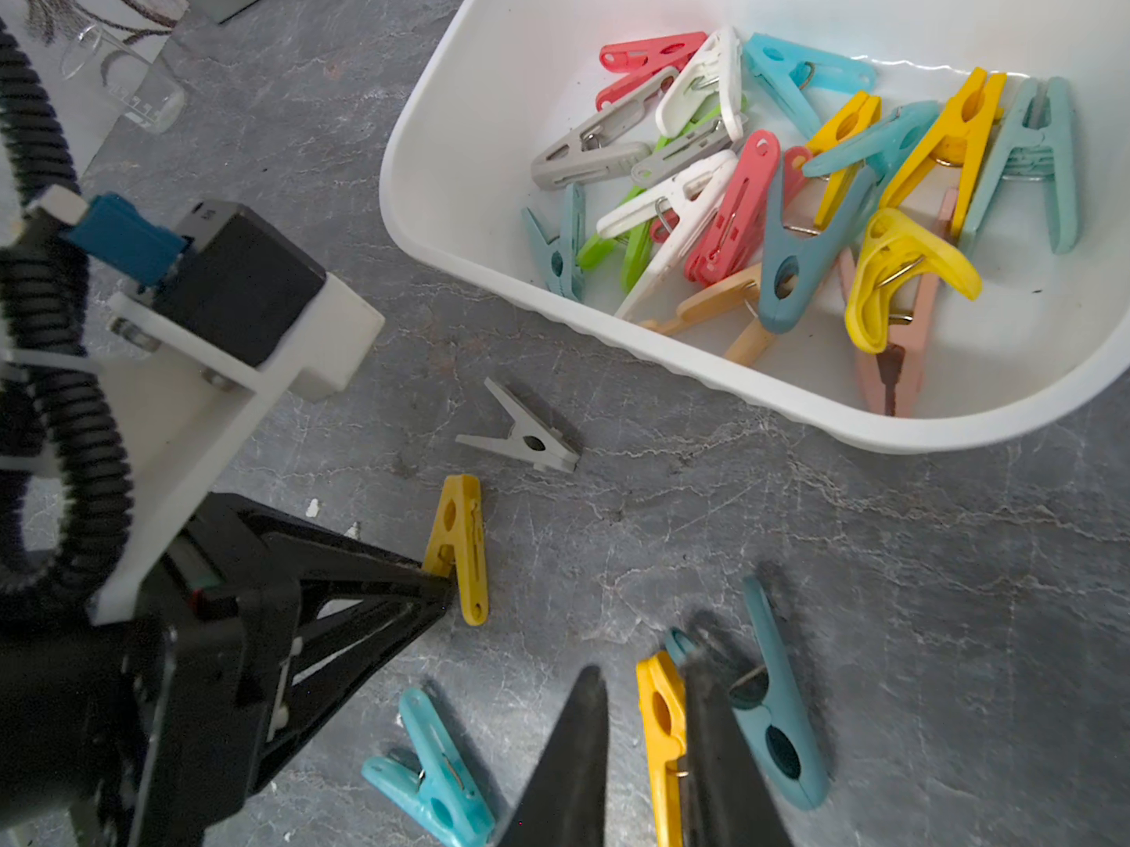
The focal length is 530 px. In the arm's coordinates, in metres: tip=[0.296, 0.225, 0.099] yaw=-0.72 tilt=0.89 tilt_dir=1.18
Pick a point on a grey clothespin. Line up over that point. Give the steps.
Grey clothespin: pixel (523, 439)
Where the gripper would land: (737, 664)
Offset right in the image ≈ -0.079 m
Offset up in the image ≈ 0.076 m
Image right, in the arm's axes = (cos(yaw), sin(yaw)) = (cos(-0.72), sin(-0.72)) = (0.752, -0.659)
Image up, in the arm's axes = (-sin(yaw), cos(yaw)) = (0.659, 0.752)
Move = offset right × image right + offset up × image up = -0.079 × (0.752, -0.659) + 0.076 × (0.659, 0.752) = (-0.009, 0.109) m
New position = tip + move = (0.296, 0.225) + (-0.009, 0.109) = (0.287, 0.334) m
Distance to move = √((-0.009)² + 0.109²) = 0.109 m
Lined up before the move (within 0.02 m)? 0.109 ≥ 0.02, so no
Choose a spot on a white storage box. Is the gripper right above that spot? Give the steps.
White storage box: pixel (930, 431)
Where the gripper would land: (737, 664)
Offset right in the image ≈ 0.058 m
Offset up in the image ≈ 0.048 m
Image right, in the arm's axes = (cos(yaw), sin(yaw)) = (cos(-0.72), sin(-0.72)) = (0.752, -0.659)
Image up, in the arm's axes = (-sin(yaw), cos(yaw)) = (0.659, 0.752)
Move = offset right × image right + offset up × image up = 0.058 × (0.752, -0.659) + 0.048 × (0.659, 0.752) = (0.075, -0.002) m
New position = tip + move = (0.296, 0.225) + (0.075, -0.002) = (0.371, 0.223) m
Distance to move = √(0.075² + (-0.002)²) = 0.075 m
Lined up (within 0.02 m)? 0.075 ≥ 0.02, so no
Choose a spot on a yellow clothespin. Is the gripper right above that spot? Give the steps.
Yellow clothespin: pixel (460, 544)
Where the gripper would land: (737, 664)
Offset right in the image ≈ -0.105 m
Offset up in the image ≈ 0.037 m
Image right, in the arm's axes = (cos(yaw), sin(yaw)) = (cos(-0.72), sin(-0.72)) = (0.752, -0.659)
Image up, in the arm's axes = (-sin(yaw), cos(yaw)) = (0.659, 0.752)
Move = offset right × image right + offset up × image up = -0.105 × (0.752, -0.659) + 0.037 × (0.659, 0.752) = (-0.055, 0.097) m
New position = tip + move = (0.296, 0.225) + (-0.055, 0.097) = (0.241, 0.322) m
Distance to move = √((-0.055)² + 0.097²) = 0.112 m
Lined up (within 0.02 m)? 0.112 ≥ 0.02, so no
